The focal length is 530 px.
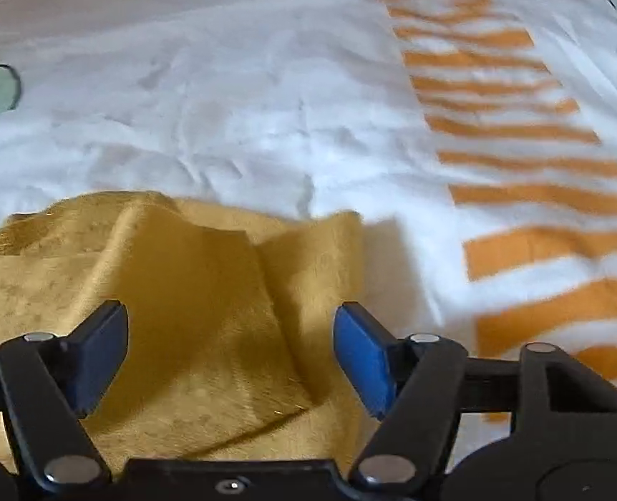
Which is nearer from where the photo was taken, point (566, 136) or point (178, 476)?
point (178, 476)

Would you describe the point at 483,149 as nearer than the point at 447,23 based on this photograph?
Yes

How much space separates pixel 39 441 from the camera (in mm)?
60

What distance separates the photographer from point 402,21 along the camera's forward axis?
331 mm

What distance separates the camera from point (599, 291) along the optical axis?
0.497 feet

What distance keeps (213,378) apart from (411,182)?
110 mm

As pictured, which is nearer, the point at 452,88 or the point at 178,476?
the point at 178,476

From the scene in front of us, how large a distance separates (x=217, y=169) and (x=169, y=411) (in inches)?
4.81

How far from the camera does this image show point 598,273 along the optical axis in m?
0.158

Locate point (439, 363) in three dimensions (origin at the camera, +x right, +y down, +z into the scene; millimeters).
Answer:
(23, 20, 90)

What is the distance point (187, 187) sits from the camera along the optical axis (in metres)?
0.228

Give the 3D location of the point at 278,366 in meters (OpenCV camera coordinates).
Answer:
(-0.008, 0.034, 0.154)

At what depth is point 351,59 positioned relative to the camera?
29.4 centimetres

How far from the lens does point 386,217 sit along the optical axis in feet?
0.655

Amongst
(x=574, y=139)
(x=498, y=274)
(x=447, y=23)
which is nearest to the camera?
(x=498, y=274)

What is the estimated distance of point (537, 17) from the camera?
333mm

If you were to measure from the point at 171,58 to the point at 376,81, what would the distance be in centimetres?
13.6

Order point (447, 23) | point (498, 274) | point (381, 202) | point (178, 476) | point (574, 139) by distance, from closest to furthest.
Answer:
point (178, 476) < point (498, 274) < point (381, 202) < point (574, 139) < point (447, 23)

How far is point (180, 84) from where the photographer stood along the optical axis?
0.291m

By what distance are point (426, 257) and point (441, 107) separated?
0.351ft

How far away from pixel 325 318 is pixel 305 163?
0.093 metres

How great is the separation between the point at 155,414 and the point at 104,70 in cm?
25.6

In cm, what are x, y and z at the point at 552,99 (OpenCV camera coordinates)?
(13.5, -7.7, 26.1)
